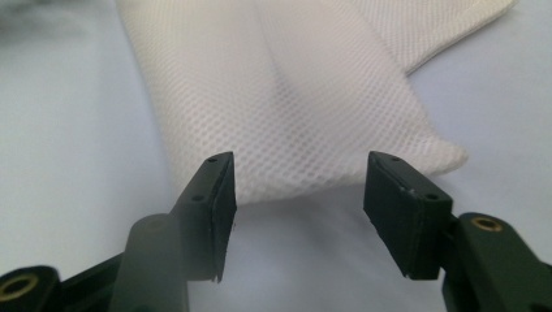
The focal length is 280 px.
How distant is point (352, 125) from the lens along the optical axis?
0.159 m

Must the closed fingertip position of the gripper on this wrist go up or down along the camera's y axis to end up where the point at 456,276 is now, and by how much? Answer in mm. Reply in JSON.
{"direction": "down", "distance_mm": 21}

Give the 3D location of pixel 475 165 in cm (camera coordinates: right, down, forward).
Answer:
(11.4, 0.6, 15.9)

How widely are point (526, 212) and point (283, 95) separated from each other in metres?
0.142

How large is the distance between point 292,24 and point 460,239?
19.3 cm

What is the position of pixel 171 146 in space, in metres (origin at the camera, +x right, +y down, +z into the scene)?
(-0.057, -0.005, 0.155)

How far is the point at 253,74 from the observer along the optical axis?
0.178 meters

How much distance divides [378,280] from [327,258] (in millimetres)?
25

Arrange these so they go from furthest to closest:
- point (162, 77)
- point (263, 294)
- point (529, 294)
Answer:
point (162, 77) → point (263, 294) → point (529, 294)

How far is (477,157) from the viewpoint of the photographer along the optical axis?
6.38 inches

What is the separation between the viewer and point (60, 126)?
189mm

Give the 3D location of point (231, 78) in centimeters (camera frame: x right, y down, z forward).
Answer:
(-2.8, -4.8, 17.6)

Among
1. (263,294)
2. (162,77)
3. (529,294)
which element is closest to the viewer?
(529,294)

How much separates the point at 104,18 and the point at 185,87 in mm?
151

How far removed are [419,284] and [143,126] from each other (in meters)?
0.180

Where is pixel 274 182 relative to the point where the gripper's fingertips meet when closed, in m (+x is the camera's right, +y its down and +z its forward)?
(-0.009, 0.005, 0.014)

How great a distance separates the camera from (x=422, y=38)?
0.210 m

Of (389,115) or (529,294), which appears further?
(389,115)

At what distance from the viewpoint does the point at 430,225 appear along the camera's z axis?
0.070m

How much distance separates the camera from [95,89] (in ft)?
0.675

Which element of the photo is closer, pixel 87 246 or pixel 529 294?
pixel 529 294

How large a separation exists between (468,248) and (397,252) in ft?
0.068

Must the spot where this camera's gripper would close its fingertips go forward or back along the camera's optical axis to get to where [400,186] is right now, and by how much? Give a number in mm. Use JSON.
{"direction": "back", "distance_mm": 35}

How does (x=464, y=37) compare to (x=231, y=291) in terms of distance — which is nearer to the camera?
(x=231, y=291)

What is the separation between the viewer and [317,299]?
0.418ft

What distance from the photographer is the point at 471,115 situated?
0.178m

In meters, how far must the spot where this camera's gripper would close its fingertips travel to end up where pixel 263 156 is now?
0.029
